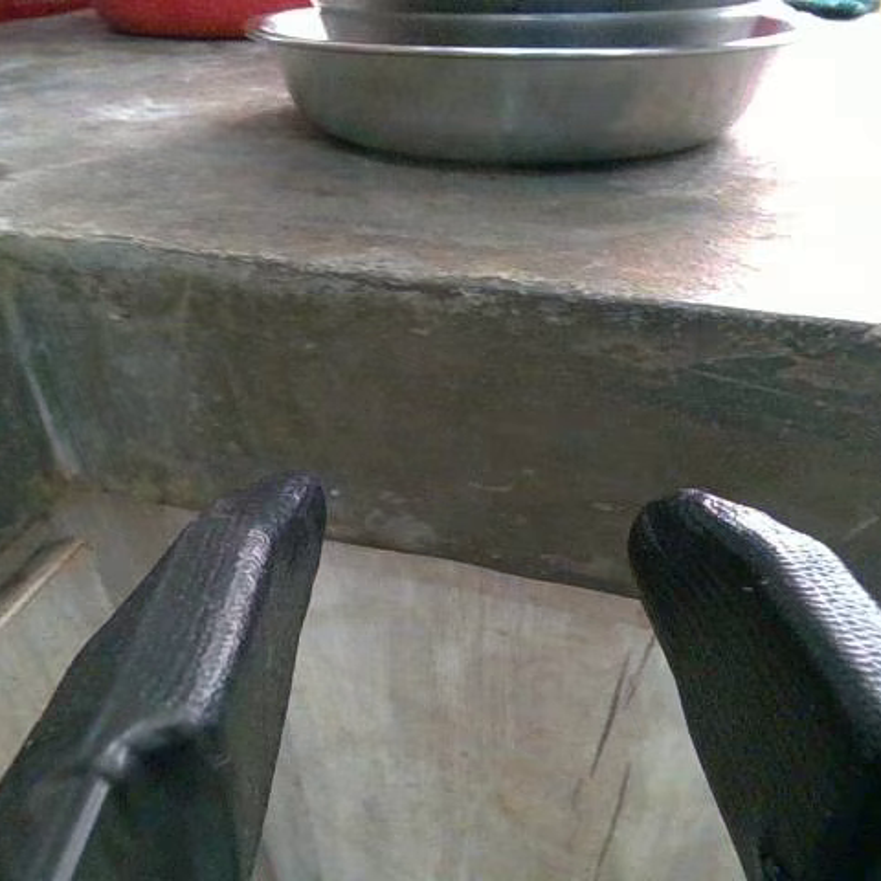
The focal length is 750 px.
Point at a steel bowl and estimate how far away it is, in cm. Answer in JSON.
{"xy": [536, 90], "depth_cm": 17.6}
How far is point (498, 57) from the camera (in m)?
0.17
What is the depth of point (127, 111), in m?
0.28
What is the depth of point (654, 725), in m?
0.24
